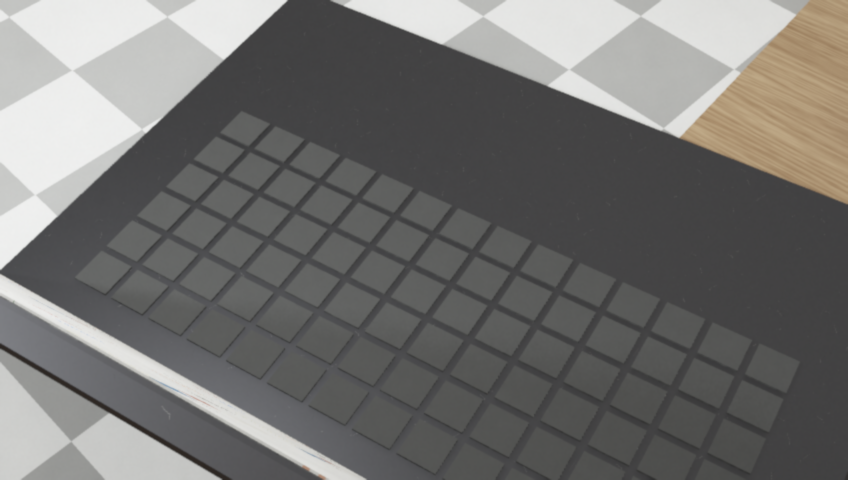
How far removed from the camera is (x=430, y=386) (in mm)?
398

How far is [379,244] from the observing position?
44.0cm

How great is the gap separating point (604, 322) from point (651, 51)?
7.17 inches

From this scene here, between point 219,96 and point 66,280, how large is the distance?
117 mm

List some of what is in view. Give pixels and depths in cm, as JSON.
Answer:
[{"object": "laptop", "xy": [438, 280], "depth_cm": 43.0}]

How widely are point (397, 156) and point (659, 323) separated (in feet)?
0.45

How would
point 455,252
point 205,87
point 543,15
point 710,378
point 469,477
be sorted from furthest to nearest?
point 543,15 > point 205,87 > point 455,252 > point 710,378 > point 469,477

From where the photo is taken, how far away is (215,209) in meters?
0.45

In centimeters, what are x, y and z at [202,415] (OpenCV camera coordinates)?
(-3.8, 3.0, 18.3)

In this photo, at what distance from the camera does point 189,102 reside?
19.45 inches

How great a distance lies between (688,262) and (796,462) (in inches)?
3.66

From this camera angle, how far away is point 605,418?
389 mm

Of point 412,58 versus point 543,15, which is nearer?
point 412,58

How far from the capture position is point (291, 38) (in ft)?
1.71

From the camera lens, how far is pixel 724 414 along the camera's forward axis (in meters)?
0.39

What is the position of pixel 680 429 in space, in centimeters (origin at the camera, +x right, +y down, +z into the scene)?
(9.3, 6.9, 38.6)

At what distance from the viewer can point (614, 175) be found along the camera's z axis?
466 mm

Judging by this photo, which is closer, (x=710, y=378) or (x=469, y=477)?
(x=469, y=477)
